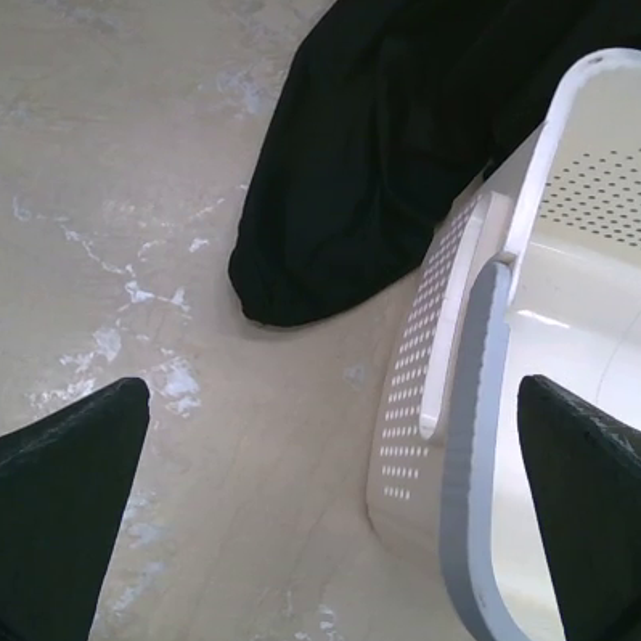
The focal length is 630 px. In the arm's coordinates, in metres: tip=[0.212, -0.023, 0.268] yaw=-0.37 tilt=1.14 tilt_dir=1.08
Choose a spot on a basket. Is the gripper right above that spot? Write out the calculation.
Basket: pixel (638, 262)
Where the gripper would land: (245, 444)
Error right in the picture ≈ 0.279 m
Error up in the picture ≈ 0.131 m
Picture right, in the arm's axes = (cos(yaw), sin(yaw)) = (cos(-0.37), sin(-0.37)) = (0.932, -0.362)
Picture up, in the arm's axes = (-sin(yaw), cos(yaw)) = (0.362, 0.932)
Move = error right * picture right + error up * picture up = 0.279 * (0.932, -0.362) + 0.131 * (0.362, 0.932) = (0.307, 0.021) m
New position = tip + move = (0.212, -0.023) + (0.307, 0.021) = (0.519, -0.002) m
Length of the move = sqrt(0.307^2 + 0.021^2) = 0.308 m
Lined up (within 0.02 m)? 0.308 >= 0.02, so no
